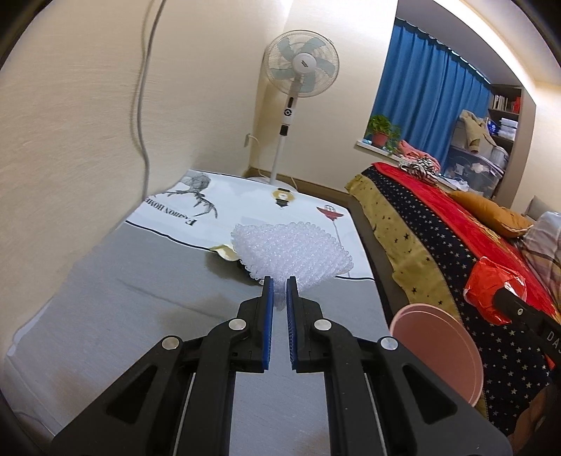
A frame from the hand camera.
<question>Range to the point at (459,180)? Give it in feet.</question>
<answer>5.7 feet</answer>
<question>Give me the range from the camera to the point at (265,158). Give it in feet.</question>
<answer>5.1 feet</answer>
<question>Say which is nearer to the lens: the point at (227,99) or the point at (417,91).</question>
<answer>the point at (227,99)</answer>
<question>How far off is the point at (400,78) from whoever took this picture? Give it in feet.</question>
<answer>5.3 feet</answer>
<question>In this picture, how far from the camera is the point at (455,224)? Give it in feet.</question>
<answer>1.5 feet</answer>
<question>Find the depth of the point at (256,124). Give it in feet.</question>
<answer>4.6 feet</answer>
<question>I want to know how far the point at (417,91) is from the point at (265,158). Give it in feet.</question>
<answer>6.1 feet</answer>
